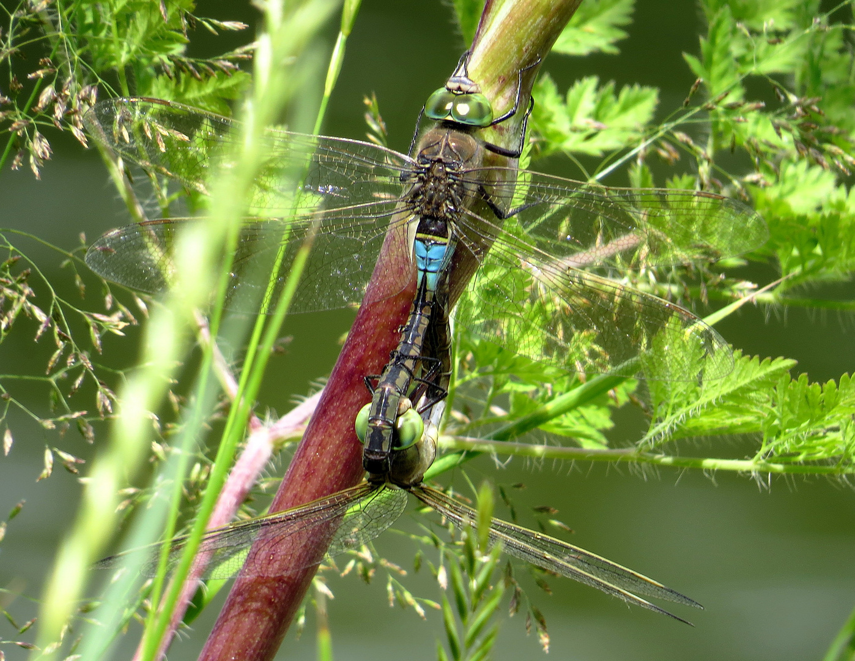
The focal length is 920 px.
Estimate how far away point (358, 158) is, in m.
0.146
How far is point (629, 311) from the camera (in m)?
0.139
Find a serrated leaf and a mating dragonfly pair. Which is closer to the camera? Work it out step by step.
Serrated leaf: pixel (715, 402), depth ≈ 15.1 cm
Mating dragonfly pair: pixel (440, 226), depth ≈ 13.1 cm
Compare the depths: 13.1 < 15.1
Answer: mating dragonfly pair
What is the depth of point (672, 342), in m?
0.137
